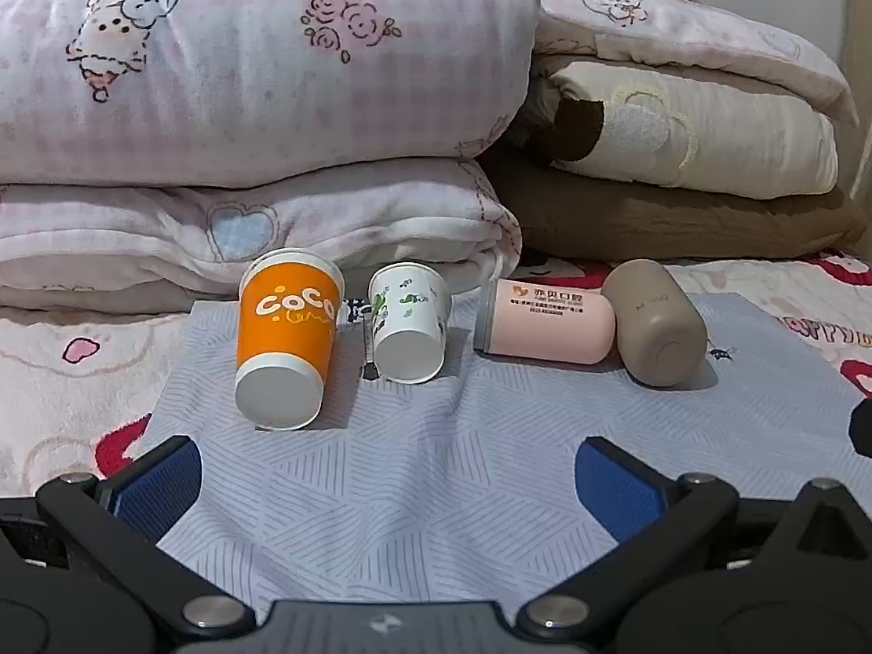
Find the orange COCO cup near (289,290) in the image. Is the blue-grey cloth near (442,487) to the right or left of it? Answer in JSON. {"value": "right"}
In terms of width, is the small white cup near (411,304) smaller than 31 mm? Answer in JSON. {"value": false}
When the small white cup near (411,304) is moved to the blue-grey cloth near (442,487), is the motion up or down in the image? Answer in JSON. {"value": "down"}
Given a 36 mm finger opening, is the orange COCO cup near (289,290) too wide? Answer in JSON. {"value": true}
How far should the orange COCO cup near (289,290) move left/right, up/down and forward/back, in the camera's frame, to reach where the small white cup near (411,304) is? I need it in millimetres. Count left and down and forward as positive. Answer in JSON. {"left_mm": -90, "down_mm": 10, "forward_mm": 11}
